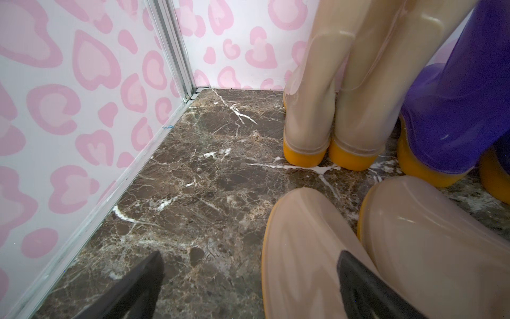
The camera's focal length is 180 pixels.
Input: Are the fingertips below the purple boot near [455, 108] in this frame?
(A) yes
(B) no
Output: (A) yes
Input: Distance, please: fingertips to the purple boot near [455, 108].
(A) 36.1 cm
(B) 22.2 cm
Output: (B) 22.2 cm
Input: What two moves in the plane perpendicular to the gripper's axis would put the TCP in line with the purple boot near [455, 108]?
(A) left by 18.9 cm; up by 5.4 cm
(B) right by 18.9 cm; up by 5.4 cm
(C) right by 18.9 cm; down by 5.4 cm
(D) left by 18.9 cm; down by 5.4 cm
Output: (B) right by 18.9 cm; up by 5.4 cm
